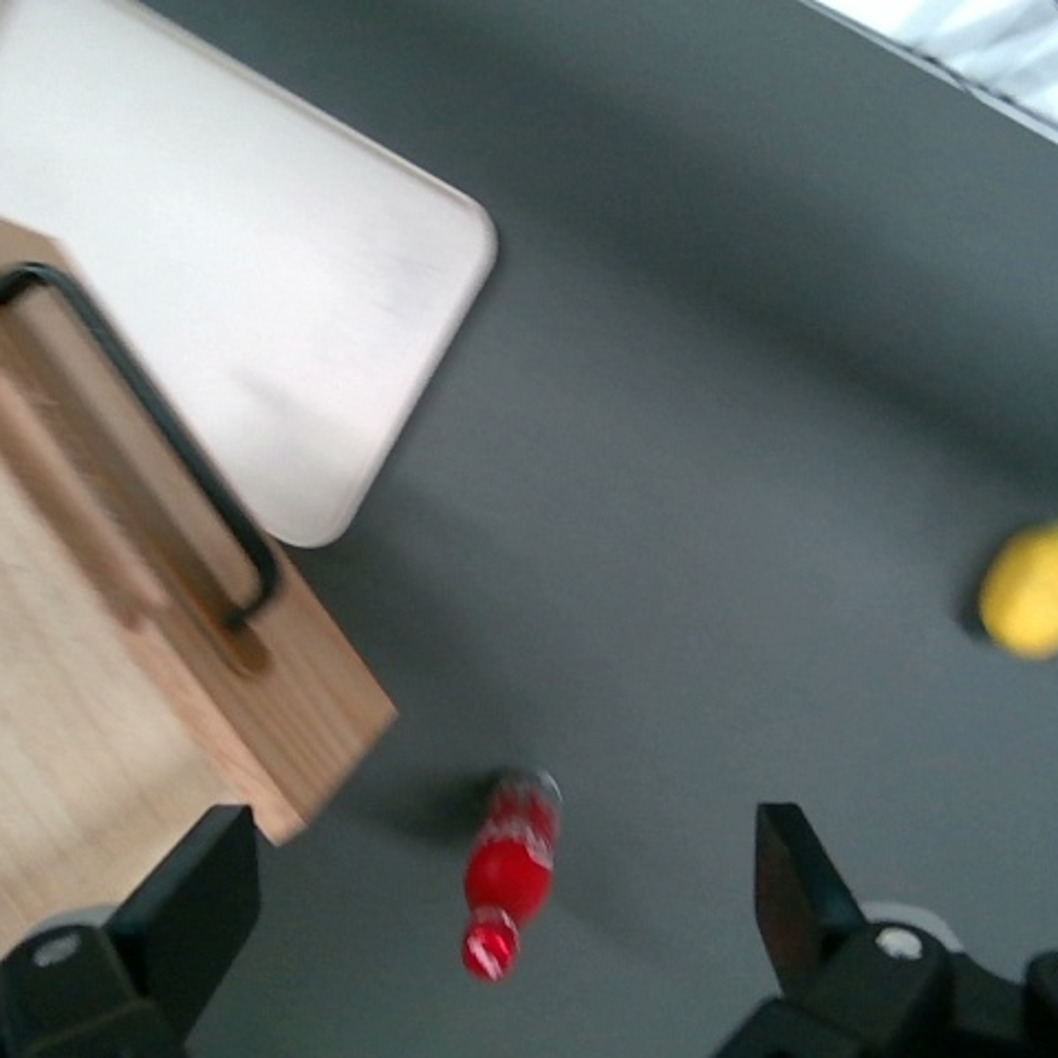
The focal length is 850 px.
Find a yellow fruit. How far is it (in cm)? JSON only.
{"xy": [1041, 583], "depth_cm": 54.1}
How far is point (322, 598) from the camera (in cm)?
61.6
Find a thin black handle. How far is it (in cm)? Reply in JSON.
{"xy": [27, 274], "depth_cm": 31.0}
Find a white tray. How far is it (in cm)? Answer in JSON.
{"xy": [287, 274], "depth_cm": 58.7}
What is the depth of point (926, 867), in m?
0.617
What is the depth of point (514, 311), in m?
0.582
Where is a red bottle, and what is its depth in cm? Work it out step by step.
Location: (512, 854)
Edge pixels: (469, 861), (549, 887)
Size in the image = √((549 - 469)² + (887 - 861)²) = 84 px
True size ≈ 5.0 cm
Depth = focal length × true size / size in the image = 850 × 5.0 / 84 = 50.6 cm
